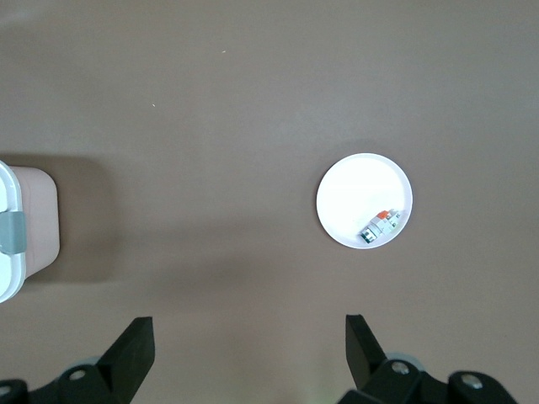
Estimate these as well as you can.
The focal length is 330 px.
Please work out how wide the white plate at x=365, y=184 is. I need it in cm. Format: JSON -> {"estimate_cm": 18.5}
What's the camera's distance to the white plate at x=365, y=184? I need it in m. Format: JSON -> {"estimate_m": 0.630}
